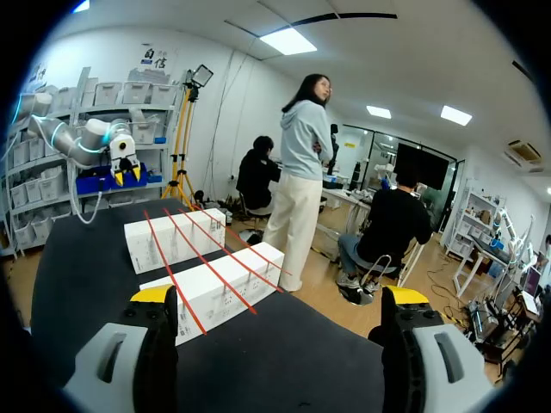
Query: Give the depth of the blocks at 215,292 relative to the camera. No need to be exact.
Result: Its depth is about 25 cm.
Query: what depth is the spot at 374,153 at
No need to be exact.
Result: About 507 cm.
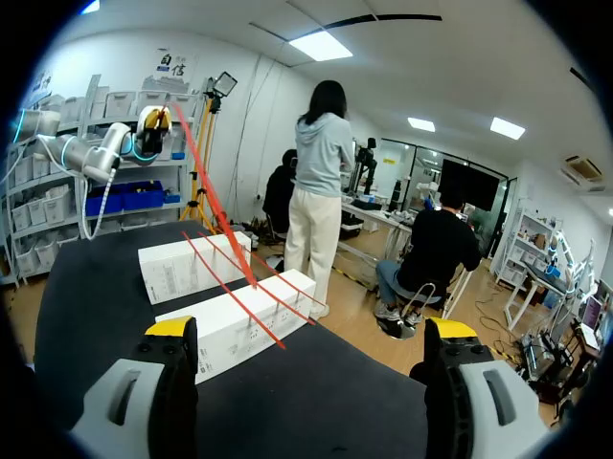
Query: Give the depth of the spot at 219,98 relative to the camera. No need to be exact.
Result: Its depth is about 153 cm.
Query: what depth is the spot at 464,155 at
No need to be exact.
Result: About 426 cm.
